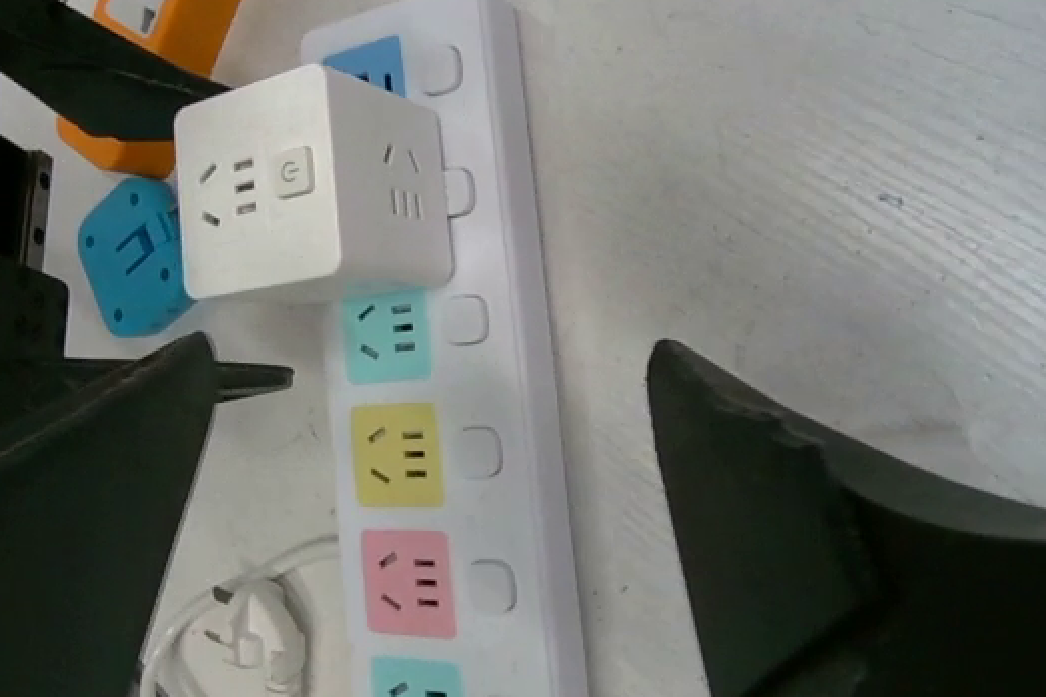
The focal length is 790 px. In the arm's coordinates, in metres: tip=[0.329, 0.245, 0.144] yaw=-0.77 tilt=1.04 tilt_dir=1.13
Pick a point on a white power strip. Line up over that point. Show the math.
White power strip: pixel (465, 623)
Spot straight below the gripper: (629, 343)
Offset right in the picture ≈ -0.044 m
Offset up in the picture ≈ -0.090 m
Picture right, in the arm's axes = (cos(yaw), sin(yaw)) = (cos(-0.77), sin(-0.77)) = (0.718, -0.696)
Picture up, in the arm's axes = (-sin(yaw), cos(yaw)) = (0.696, 0.718)
Move = offset right × picture right + offset up × picture up = -0.044 × (0.718, -0.696) + (-0.090) × (0.696, 0.718) = (-0.094, -0.034) m
Goal = tip + move = (0.329, 0.245) + (-0.094, -0.034) = (0.235, 0.211) m
Distance to move = √((-0.094)² + (-0.034)²) = 0.100 m
Lined up before moving (within 0.02 m)? 0.100 ≥ 0.02, so no
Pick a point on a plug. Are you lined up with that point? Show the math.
Plug: pixel (309, 169)
Spot straight below the gripper: (629, 343)
Offset right in the picture ≈ -0.058 m
Offset up in the picture ≈ 0.047 m
Picture right, in the arm's axes = (cos(yaw), sin(yaw)) = (cos(-0.77), sin(-0.77)) = (0.718, -0.696)
Picture up, in the arm's axes = (-sin(yaw), cos(yaw)) = (0.696, 0.718)
Move = offset right × picture right + offset up × picture up = -0.058 × (0.718, -0.696) + 0.047 × (0.696, 0.718) = (-0.009, 0.074) m
Goal = tip + move = (0.329, 0.245) + (-0.009, 0.074) = (0.320, 0.319) m
Distance to move = √((-0.009)² + 0.074²) = 0.075 m
Lined up (within 0.02 m)? 0.075 ≥ 0.02, so no
